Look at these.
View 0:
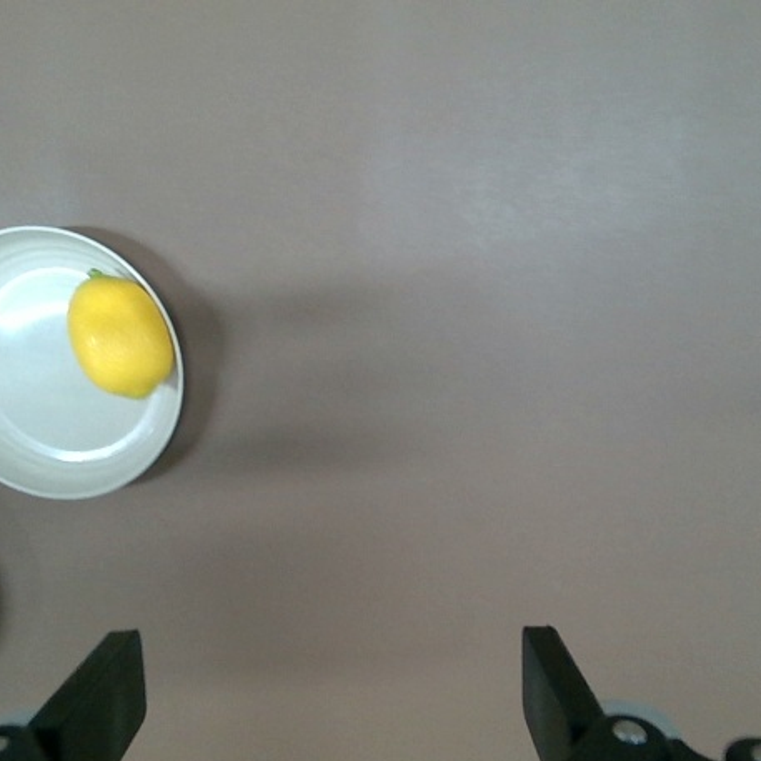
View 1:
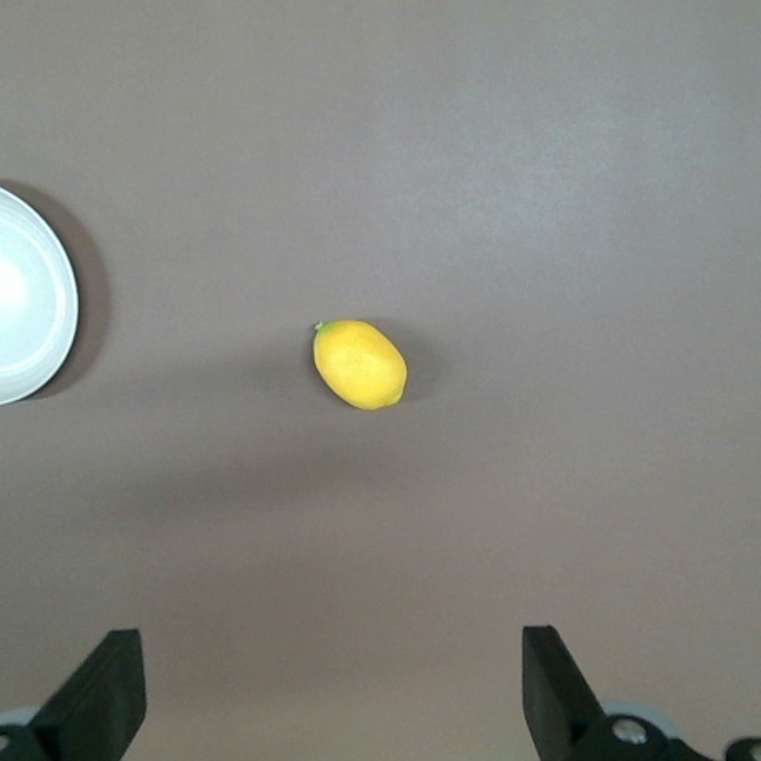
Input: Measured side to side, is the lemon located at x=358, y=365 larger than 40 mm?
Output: yes
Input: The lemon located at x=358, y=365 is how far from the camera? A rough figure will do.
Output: 523 mm
